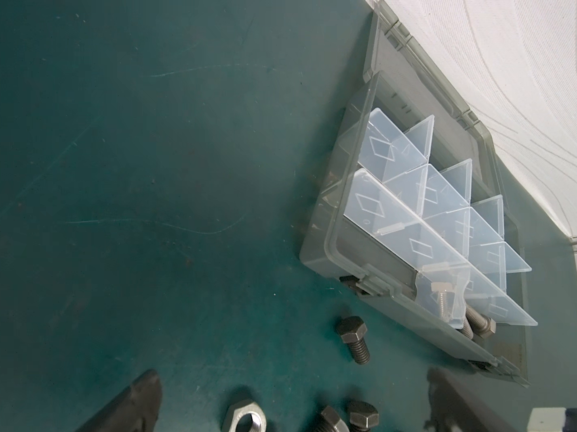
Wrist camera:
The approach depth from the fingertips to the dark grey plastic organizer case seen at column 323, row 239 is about 11 cm.
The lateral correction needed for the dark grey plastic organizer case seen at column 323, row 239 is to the right.
